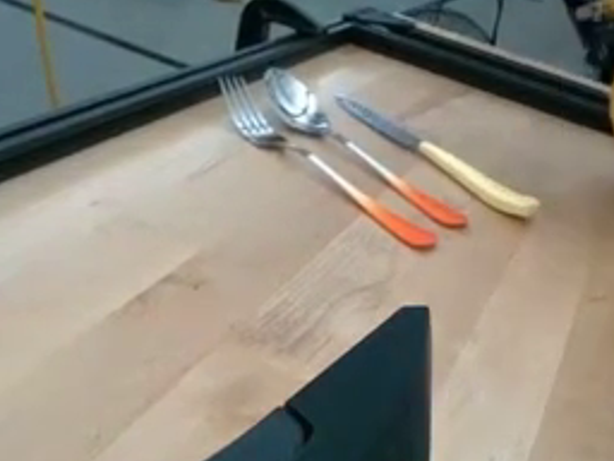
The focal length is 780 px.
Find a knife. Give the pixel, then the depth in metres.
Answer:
(449, 164), 0.554 metres

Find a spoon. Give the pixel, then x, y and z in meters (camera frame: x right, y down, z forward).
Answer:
[298, 106], at (-0.004, -0.091, 0.575)

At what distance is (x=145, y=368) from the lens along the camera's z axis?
0.338m

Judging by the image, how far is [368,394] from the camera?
0.257 ft

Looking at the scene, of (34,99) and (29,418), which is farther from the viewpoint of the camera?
(34,99)

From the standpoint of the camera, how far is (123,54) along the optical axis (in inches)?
116.86

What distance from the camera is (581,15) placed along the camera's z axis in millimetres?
546

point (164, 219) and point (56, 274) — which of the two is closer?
point (56, 274)

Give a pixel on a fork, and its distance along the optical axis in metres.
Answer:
[310,154], 0.537 metres

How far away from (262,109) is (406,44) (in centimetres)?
24.4

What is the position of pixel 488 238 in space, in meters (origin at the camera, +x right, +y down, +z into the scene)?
(0.115, 0.005, 0.480)

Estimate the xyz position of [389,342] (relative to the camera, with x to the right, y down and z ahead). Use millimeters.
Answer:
(10, 13, 93)

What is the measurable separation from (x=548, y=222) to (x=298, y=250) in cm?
18.8

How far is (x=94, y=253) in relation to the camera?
40.3 cm

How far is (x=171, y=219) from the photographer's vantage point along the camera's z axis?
0.440 metres

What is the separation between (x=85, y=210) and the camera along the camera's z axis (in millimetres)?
433

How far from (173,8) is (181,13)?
0.065 metres

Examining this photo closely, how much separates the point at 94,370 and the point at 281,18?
0.489 metres

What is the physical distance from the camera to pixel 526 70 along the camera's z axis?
0.762 m

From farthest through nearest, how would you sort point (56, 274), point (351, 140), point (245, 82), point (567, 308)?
point (245, 82)
point (351, 140)
point (567, 308)
point (56, 274)
